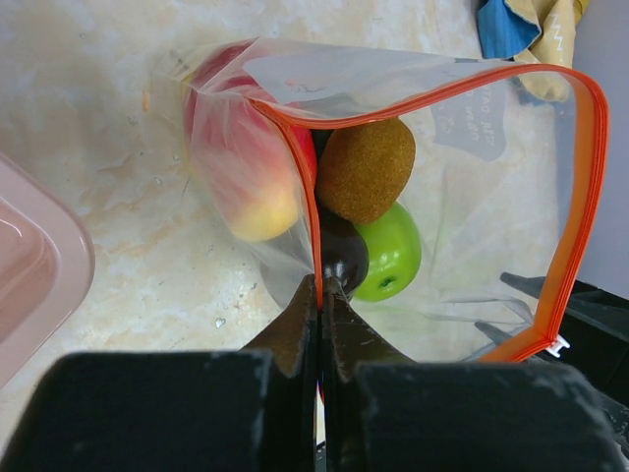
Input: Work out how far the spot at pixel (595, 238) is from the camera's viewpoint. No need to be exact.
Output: 66 centimeters
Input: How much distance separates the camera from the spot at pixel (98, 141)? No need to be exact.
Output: 27 centimeters
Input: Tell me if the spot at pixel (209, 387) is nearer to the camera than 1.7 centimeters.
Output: no
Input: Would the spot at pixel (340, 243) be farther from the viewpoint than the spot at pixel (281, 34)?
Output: no
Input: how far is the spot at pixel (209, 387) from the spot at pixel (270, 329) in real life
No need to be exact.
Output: 6 centimeters
